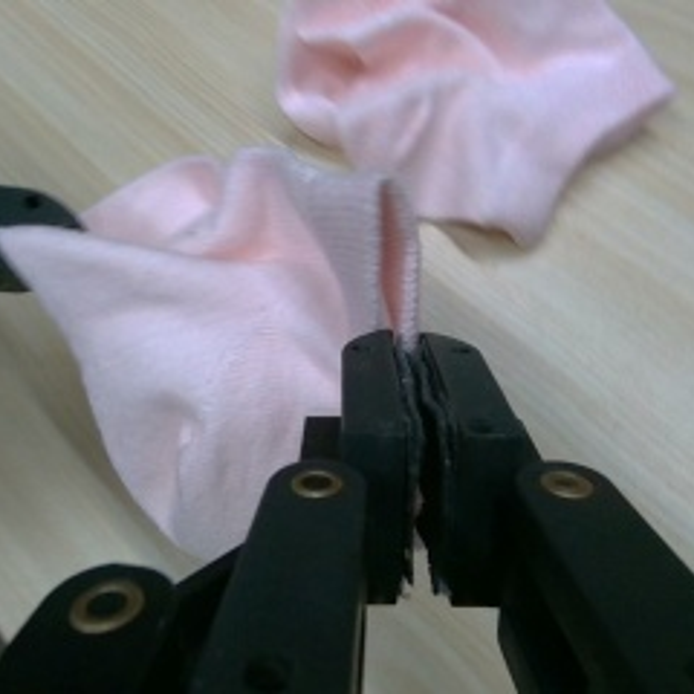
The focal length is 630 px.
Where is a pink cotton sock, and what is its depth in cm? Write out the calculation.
Location: (469, 93)
Endpoints: (296, 122), (640, 122)
Size in pixels = 640 - 296 = 344 px
Real size ≈ 10.1 cm
Distance from the camera = focal length · real size / size in pixels = 630 · 10.1 / 344 = 18.5 cm
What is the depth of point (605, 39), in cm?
18.1
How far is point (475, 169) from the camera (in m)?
0.176
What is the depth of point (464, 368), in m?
0.088
